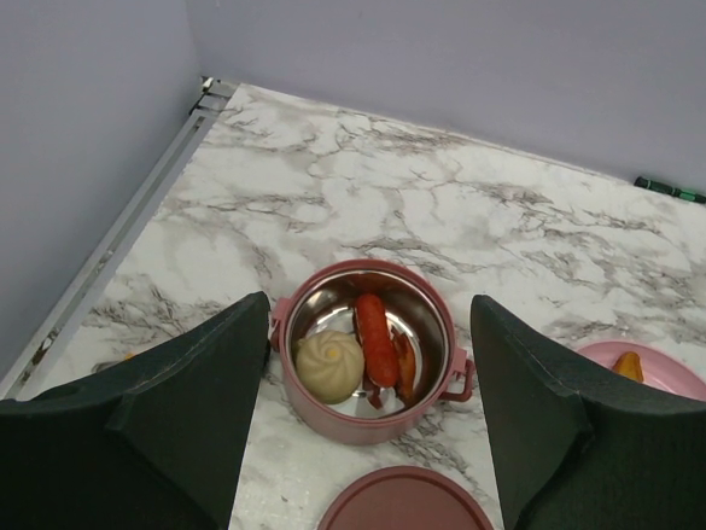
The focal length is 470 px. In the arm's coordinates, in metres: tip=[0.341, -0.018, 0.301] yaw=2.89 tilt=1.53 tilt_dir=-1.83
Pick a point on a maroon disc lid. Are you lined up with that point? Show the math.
Maroon disc lid: pixel (406, 496)
Going straight down, the gripper lands at: (320, 487)
Offset right in the picture ≈ 0.068 m
Offset up in the picture ≈ -0.005 m
Picture right, in the arm's axes = (cos(yaw), sin(yaw)) = (cos(2.89), sin(2.89)) = (-0.969, 0.249)
Picture up, in the arm's axes = (-sin(yaw), cos(yaw)) = (-0.249, -0.969)
Move = offset right · picture right + offset up · picture up = 0.068 · (-0.969, 0.249) + (-0.005) · (-0.249, -0.969) = (-0.065, 0.022) m
New position = tip + move = (0.341, -0.018) + (-0.065, 0.022) = (0.276, 0.004) m
Length of the move = √((-0.065)² + 0.022²) = 0.069 m
Lined up (within 0.02 m)? 0.069 ≥ 0.02, so no
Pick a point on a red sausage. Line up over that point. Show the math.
Red sausage: pixel (381, 366)
Going straight down, the gripper lands at: (320, 487)
Offset right in the picture ≈ 0.042 m
Offset up in the picture ≈ 0.088 m
Picture right, in the arm's axes = (cos(yaw), sin(yaw)) = (cos(2.89), sin(2.89)) = (-0.969, 0.249)
Picture up, in the arm's axes = (-sin(yaw), cos(yaw)) = (-0.249, -0.969)
Move = offset right · picture right + offset up · picture up = 0.042 · (-0.969, 0.249) + 0.088 · (-0.249, -0.969) = (-0.063, -0.075) m
New position = tip + move = (0.341, -0.018) + (-0.063, -0.075) = (0.278, -0.093) m
Length of the move = √((-0.063)² + (-0.075)²) = 0.098 m
Lined up before the move (within 0.02 m)? 0.098 ≥ 0.02, so no
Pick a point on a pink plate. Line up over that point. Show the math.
Pink plate: pixel (669, 376)
Going straight down, the gripper lands at: (320, 487)
Offset right in the picture ≈ 0.334 m
Offset up in the picture ≈ 0.107 m
Picture right, in the arm's axes = (cos(yaw), sin(yaw)) = (cos(2.89), sin(2.89)) = (-0.969, 0.249)
Picture up, in the arm's axes = (-sin(yaw), cos(yaw)) = (-0.249, -0.969)
Move = offset right · picture right + offset up · picture up = 0.334 · (-0.969, 0.249) + 0.107 · (-0.249, -0.969) = (-0.350, -0.021) m
New position = tip + move = (0.341, -0.018) + (-0.350, -0.021) = (-0.009, -0.039) m
Length of the move = √((-0.350)² + (-0.021)²) = 0.351 m
Lined up before the move (within 0.02 m)? 0.351 ≥ 0.02, so no
